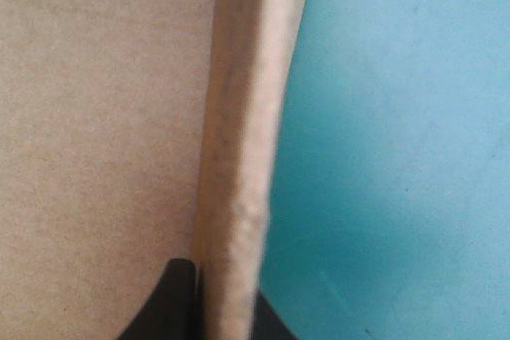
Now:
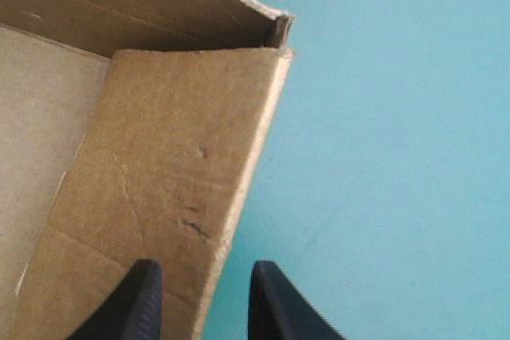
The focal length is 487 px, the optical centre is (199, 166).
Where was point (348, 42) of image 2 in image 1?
out of view
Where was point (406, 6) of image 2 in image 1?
out of view
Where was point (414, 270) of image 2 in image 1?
out of view
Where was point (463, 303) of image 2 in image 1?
out of view
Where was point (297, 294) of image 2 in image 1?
on the gripper
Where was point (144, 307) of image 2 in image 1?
on the gripper
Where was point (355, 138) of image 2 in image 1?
out of view
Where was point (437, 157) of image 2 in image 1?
out of view
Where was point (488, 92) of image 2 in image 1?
out of view
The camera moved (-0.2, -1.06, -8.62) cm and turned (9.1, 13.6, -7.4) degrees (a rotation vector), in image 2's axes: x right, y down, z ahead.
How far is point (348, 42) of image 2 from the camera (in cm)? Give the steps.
Same point in image 1: out of view, so can't triangulate
Depth by eye ≈ 25.6 cm
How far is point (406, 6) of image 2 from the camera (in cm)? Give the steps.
Same point in image 1: out of view, so can't triangulate
Depth by eye ≈ 25.7 cm
